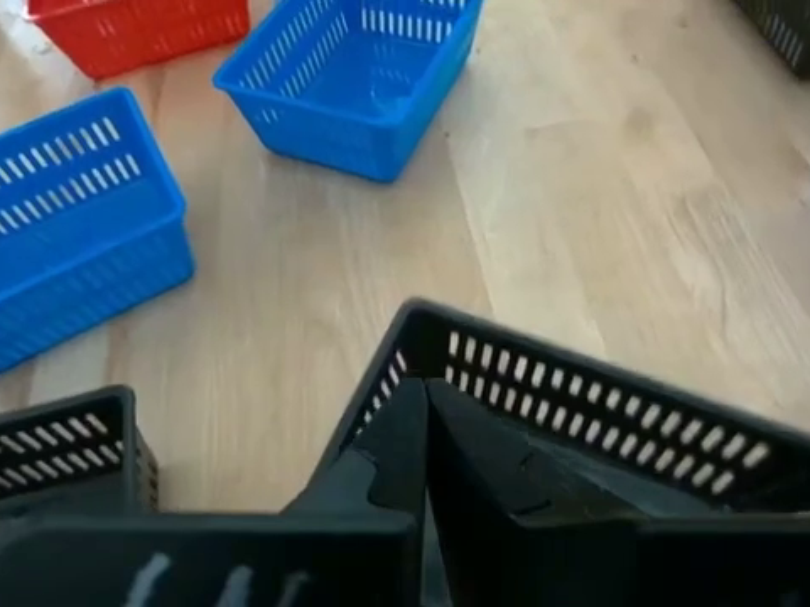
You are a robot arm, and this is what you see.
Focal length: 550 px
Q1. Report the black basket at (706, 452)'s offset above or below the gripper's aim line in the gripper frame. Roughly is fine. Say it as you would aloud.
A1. down six centimetres

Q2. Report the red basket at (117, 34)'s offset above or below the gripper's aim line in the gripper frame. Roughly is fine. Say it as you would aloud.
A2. up ten centimetres

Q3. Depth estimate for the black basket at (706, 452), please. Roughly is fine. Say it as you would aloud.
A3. nineteen centimetres

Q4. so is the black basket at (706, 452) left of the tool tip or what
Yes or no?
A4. no

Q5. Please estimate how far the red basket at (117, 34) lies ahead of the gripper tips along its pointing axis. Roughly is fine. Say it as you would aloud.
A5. thirty-two centimetres

